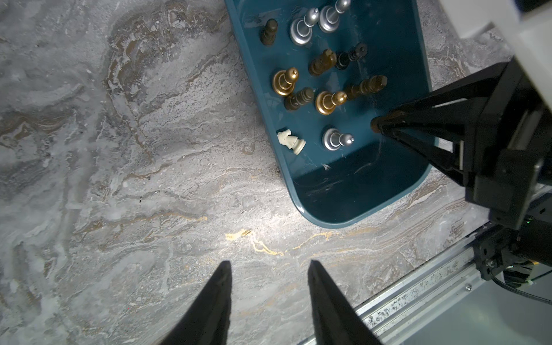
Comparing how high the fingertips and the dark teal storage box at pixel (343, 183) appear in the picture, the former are lower.
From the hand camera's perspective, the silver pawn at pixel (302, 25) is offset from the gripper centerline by 116 mm up.
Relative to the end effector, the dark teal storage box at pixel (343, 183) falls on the right.
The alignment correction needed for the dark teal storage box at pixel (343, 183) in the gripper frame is 87 mm right and 37 mm down.
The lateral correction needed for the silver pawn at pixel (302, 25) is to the right.
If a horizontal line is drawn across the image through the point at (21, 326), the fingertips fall above it.
